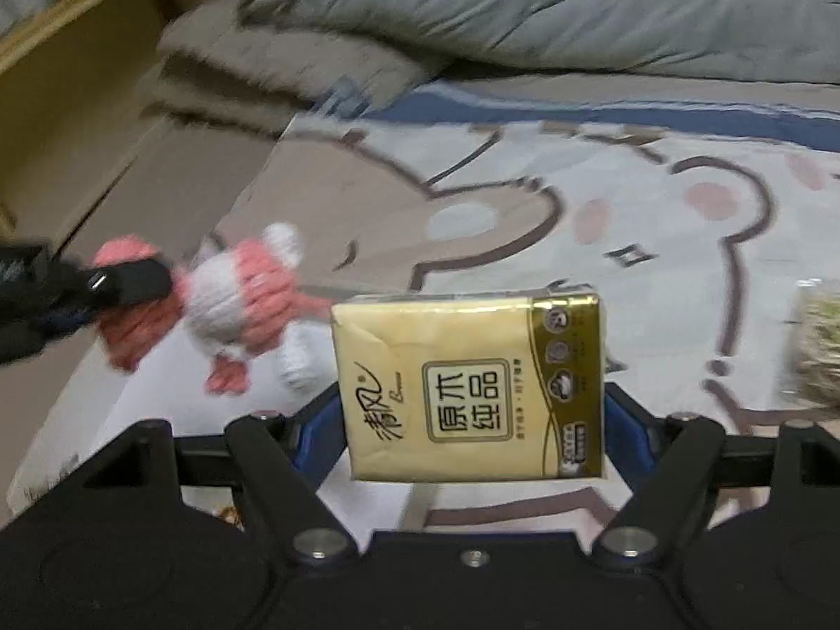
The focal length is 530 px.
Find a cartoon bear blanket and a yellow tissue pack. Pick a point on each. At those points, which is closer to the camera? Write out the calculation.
Cartoon bear blanket: pixel (716, 224), depth ≈ 38.8 cm
Yellow tissue pack: pixel (472, 386), depth ≈ 12.0 cm
Compare the depths: 12.0 < 38.8
Closer: yellow tissue pack
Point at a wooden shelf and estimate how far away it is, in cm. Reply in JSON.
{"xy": [82, 1], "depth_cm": 55.3}
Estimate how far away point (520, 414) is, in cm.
11.9
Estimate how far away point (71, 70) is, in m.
0.742
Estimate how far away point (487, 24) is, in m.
0.613
